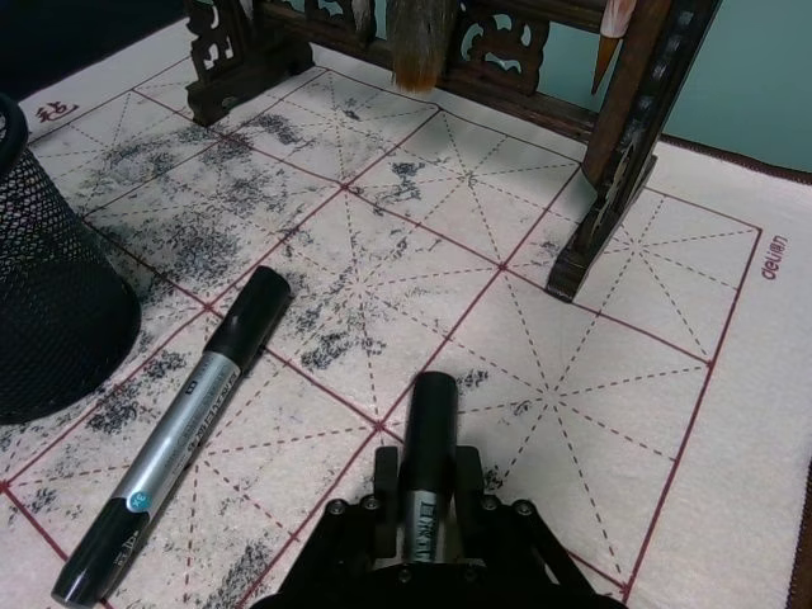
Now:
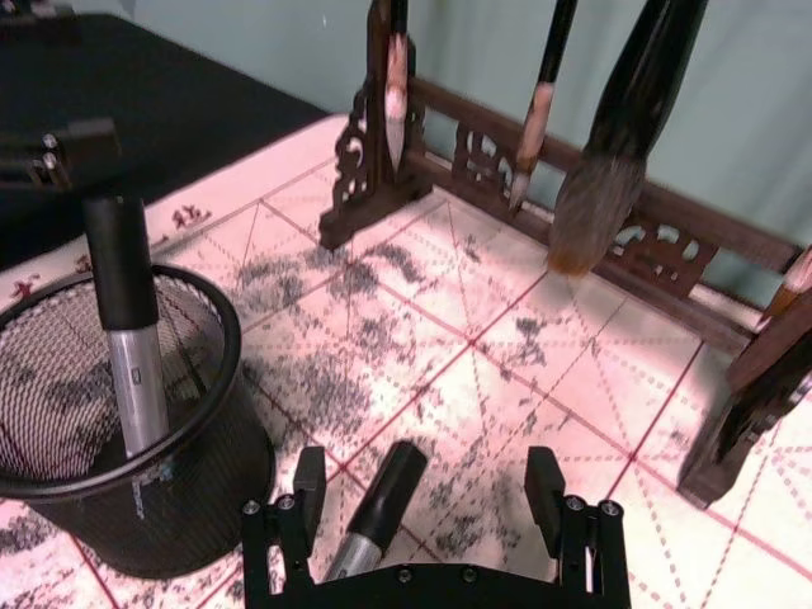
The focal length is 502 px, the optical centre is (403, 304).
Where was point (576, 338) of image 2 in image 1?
[453, 174]
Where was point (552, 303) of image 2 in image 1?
[431, 147]
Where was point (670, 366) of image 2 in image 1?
[546, 188]
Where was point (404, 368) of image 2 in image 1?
[273, 215]
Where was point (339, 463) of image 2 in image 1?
[204, 304]
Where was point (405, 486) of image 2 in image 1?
[262, 307]
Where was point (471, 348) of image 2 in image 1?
[343, 192]
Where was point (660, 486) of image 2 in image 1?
[529, 288]
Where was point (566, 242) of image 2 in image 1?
[401, 44]
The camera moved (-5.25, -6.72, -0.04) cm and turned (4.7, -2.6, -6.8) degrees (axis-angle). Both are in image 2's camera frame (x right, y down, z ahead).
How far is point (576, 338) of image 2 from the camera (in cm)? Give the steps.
Match in image 1: (453, 174)
Lens distortion: small
Corrected for the turn = (453, 174) rotated by (-4.7, 2.6, 6.8) degrees = (488, 224)
Disparity in y = 224 - 338 = -114 px
Pixels from centre = 224 - 304 = -80 px
Depth = (focal length · move down - pixels from centre · move ahead) / disparity = (502 · (-6.72) - (-80) · (-0.04)) / (-114) = (-3373.44 - 3.2) / (-114) = -3376.64 / (-114) = 29.6 cm
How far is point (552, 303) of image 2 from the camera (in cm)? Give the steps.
Match in image 1: (431, 147)
Lens distortion: small
Corrected for the turn = (431, 147) rotated by (-4.7, 2.6, 6.8) degrees = (469, 196)
Disparity in y = 196 - 303 = -107 px
Pixels from centre = 196 - 304 = -108 px
Depth = (focal length · move down - pixels from centre · move ahead) / disparity = (502 · (-6.72) - (-108) · (-0.04)) / (-107) = (-3373.44 - 4.32) / (-107) = -3377.76 / (-107) = 31.6 cm
